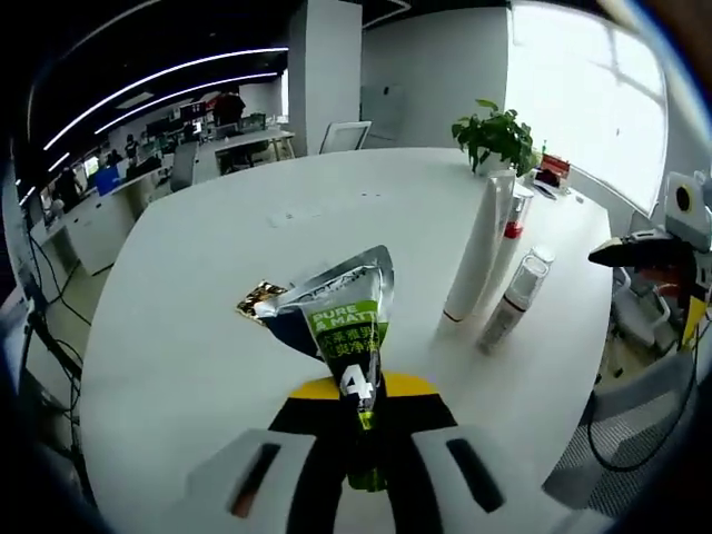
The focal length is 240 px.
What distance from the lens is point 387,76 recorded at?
2536 mm

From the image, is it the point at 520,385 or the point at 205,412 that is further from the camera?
the point at 520,385

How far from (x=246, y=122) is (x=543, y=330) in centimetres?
412.1

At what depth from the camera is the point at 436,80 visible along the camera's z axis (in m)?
2.070

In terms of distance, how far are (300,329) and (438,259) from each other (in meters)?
0.302

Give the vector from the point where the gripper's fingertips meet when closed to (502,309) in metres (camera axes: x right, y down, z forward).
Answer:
(0.137, -0.009, 0.066)

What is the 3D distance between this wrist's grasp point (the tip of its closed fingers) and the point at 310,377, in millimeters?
117

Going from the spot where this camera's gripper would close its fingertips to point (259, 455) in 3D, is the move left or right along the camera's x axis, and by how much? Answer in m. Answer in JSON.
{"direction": "left", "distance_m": 0.028}

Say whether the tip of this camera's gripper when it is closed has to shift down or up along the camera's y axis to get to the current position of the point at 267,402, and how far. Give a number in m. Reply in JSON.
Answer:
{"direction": "down", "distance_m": 0.081}

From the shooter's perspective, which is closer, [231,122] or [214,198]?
[214,198]

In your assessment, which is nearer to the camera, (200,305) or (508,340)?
(508,340)

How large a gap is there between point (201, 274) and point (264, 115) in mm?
3976

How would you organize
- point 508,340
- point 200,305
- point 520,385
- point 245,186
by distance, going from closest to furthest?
point 520,385 → point 508,340 → point 200,305 → point 245,186

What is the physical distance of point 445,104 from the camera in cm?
215.9

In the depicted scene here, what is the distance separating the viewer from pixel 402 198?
1.865 ft

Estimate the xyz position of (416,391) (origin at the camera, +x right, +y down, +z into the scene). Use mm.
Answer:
(22, 49, 81)

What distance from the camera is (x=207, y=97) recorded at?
3.195 metres

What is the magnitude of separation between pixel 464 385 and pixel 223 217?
1.925 ft

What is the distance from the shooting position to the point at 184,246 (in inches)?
15.69

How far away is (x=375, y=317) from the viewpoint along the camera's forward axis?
0.109m

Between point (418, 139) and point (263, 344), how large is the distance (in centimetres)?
315.2

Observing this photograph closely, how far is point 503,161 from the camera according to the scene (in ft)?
2.448

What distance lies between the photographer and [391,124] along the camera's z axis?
115.05 inches

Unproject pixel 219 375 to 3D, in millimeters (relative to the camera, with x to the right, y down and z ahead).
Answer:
(-153, 119, 201)

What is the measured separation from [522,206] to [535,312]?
7.12 inches

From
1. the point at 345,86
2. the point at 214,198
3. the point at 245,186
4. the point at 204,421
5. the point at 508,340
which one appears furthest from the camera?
the point at 345,86

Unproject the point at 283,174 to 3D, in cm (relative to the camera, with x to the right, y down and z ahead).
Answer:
(-27.7, -32.9, 76.4)
